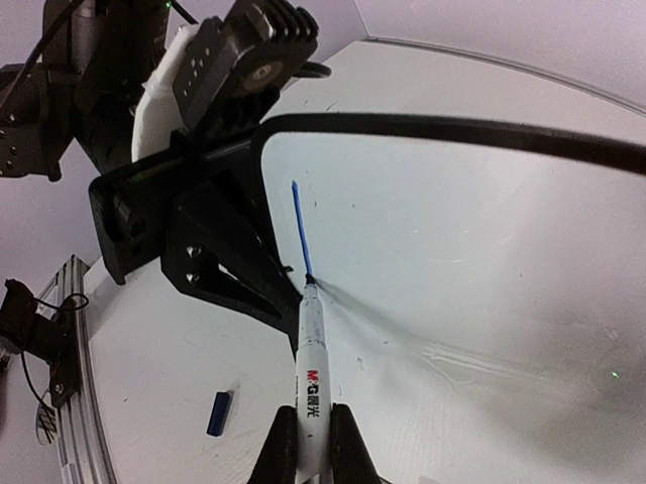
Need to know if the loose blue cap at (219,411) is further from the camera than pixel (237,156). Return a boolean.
true
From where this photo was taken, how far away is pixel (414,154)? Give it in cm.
about 7.9 centimetres
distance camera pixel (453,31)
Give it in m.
about 0.474 metres
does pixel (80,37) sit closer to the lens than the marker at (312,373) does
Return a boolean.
false
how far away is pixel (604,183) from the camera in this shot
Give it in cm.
about 5.1 centimetres
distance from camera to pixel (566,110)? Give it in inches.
about 12.1 inches
